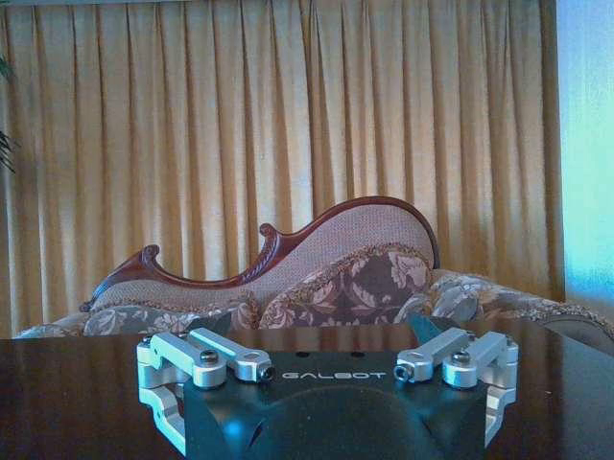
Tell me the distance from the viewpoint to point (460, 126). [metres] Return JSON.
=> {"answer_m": 2.344}
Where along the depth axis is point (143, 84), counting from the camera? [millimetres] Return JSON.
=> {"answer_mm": 2284}
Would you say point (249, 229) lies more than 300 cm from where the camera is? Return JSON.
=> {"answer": false}
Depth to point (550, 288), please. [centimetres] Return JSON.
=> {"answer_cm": 231.8}
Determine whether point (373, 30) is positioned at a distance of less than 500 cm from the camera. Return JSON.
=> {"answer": true}
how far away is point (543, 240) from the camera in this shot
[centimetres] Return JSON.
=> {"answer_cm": 232.6}
